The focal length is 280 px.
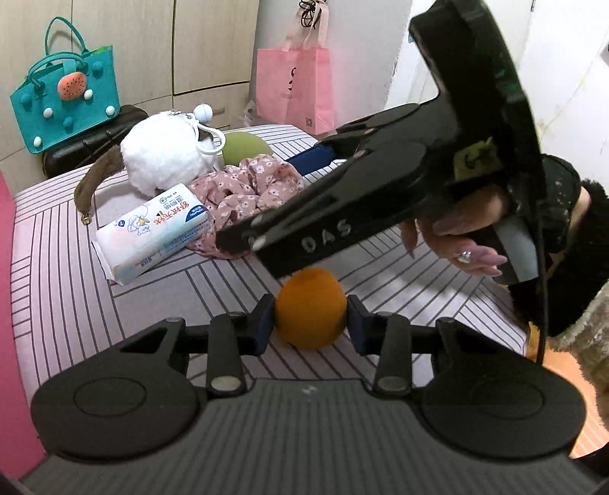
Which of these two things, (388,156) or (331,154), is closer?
(388,156)

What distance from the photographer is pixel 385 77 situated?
626 millimetres

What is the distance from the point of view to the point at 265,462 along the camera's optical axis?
0.038 meters

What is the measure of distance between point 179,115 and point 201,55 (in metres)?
0.866

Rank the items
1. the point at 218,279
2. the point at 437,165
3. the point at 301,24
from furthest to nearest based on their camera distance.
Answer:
the point at 301,24, the point at 218,279, the point at 437,165

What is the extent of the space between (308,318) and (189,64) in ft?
3.386

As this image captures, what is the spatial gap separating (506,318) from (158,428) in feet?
0.816

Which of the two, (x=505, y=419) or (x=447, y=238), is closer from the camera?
(x=505, y=419)

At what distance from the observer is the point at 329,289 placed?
0.428 ft

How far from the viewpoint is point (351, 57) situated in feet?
2.193

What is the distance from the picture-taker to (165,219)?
174mm

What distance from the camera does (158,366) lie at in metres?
0.062

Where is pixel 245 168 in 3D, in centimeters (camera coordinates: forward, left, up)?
(21.8, 4.9, 5.3)

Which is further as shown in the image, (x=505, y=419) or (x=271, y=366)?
(x=271, y=366)

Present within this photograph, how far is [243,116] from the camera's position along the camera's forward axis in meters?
1.049

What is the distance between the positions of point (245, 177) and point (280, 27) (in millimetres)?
932

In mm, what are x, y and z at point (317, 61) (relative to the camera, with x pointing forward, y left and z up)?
(669, -26, 470)

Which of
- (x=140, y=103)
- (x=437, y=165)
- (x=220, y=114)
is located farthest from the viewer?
(x=220, y=114)

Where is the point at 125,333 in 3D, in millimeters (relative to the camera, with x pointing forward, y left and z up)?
(134, 107, -57)

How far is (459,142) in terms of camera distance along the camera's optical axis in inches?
3.93

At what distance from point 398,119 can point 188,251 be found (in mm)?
166

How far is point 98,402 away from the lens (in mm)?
43

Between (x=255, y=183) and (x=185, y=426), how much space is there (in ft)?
0.591
